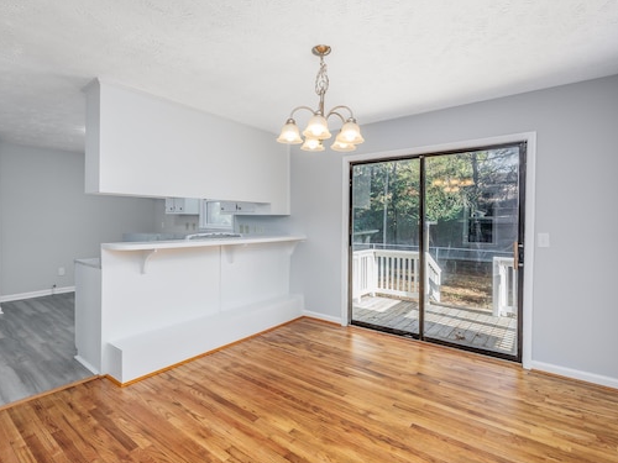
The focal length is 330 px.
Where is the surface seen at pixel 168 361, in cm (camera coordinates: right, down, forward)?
(-127, 117, 301)

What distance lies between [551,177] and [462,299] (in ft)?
4.63

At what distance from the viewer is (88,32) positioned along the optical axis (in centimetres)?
207

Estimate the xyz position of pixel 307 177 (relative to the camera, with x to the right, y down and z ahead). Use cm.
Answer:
(-3, -74, 449)

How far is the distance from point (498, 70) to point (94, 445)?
3752mm

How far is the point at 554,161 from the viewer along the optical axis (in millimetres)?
2847

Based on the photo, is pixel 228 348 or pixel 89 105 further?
pixel 228 348

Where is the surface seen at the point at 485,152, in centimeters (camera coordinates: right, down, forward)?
(173, -78, 325)

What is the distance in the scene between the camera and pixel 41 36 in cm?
211

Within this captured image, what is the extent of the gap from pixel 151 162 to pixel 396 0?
2414 mm

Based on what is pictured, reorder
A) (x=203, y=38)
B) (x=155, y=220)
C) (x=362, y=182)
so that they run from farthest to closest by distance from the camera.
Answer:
(x=155, y=220) → (x=362, y=182) → (x=203, y=38)

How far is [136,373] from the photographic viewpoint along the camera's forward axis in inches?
109

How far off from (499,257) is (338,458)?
237cm

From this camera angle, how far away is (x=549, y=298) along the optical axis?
2.90 m

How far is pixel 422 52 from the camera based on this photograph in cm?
227

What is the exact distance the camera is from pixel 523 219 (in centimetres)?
304

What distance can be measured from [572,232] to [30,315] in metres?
6.24

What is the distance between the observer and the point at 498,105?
310 centimetres

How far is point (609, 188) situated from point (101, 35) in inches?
152

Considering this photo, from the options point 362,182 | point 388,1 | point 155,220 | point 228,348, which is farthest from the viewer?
point 155,220

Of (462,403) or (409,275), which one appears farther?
(409,275)

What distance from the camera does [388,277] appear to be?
4021 mm

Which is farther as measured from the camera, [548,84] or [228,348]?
[228,348]
